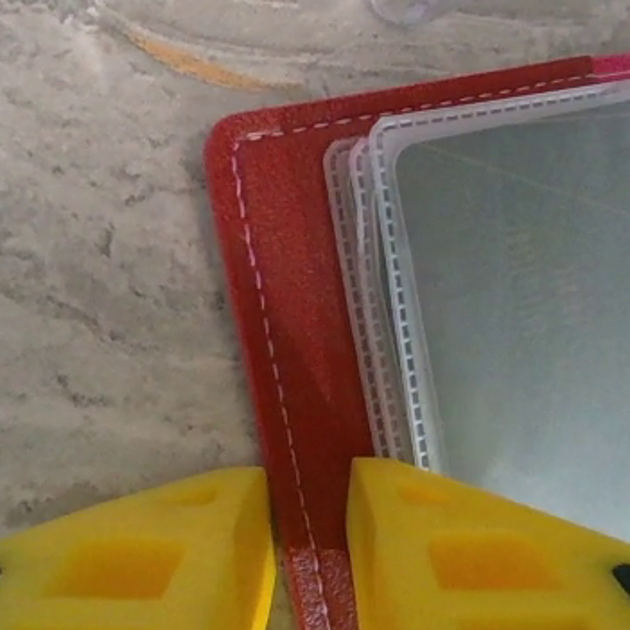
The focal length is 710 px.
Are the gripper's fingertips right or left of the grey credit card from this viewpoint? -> left
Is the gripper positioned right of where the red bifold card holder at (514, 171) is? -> nope
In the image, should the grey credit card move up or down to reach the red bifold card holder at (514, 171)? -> up
